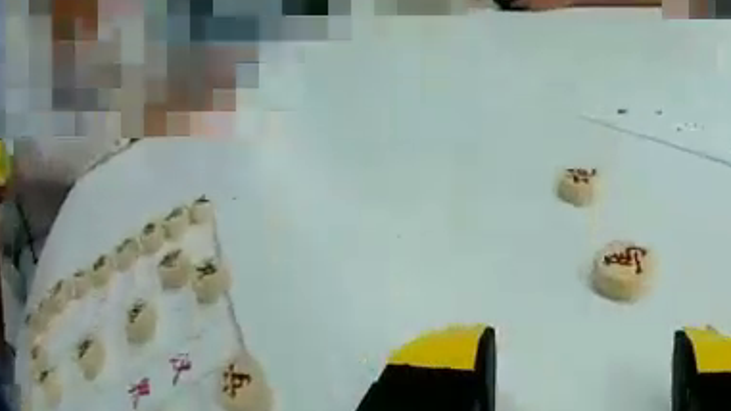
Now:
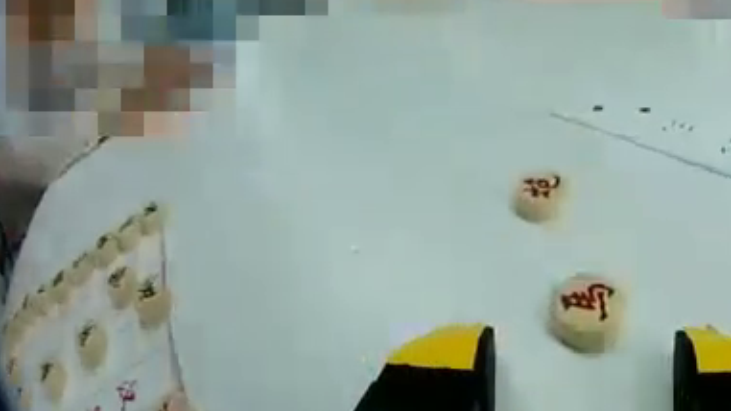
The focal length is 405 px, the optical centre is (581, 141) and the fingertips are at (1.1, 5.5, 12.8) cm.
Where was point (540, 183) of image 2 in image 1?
[579, 172]
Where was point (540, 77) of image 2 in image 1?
[566, 84]
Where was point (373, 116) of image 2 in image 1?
[411, 119]
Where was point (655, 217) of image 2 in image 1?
[675, 202]
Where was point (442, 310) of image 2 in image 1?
[477, 299]
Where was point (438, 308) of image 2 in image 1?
[476, 297]
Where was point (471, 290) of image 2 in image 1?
[513, 276]
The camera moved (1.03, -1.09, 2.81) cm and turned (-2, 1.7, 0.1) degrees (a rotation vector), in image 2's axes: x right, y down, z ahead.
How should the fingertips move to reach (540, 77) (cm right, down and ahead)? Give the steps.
Same point in image 1: (566, 84)
Lens distortion: too large to triangulate
Depth ≈ 34.9 cm
Right of the camera = (x − centre x) × depth / focal length = (540 − 581) × 34.9 / 405 = -3.5 cm
Down from the camera = (y − centre y) × depth / focal length = (77 − 141) × 34.9 / 405 = -5.5 cm
From the fingertips = (right, down, depth) − fingertips = (-3.5, -5.5, 34.9) − (1.1, 5.5, 12.8) = (-4.6, -11.0, 22.1) cm
Would closing now pinch that exact spot? no
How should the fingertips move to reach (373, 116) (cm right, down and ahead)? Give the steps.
Same point in image 1: (411, 119)
Lens distortion: too large to triangulate
Depth ≈ 28.8 cm
Right of the camera ≈ -16.4 cm
Down from the camera ≈ -2.0 cm
From the fingertips = (right, down, depth) − fingertips = (-16.4, -2.0, 28.8) − (1.1, 5.5, 12.8) = (-17.5, -7.5, 16.0) cm
Would closing now pinch that exact spot? no
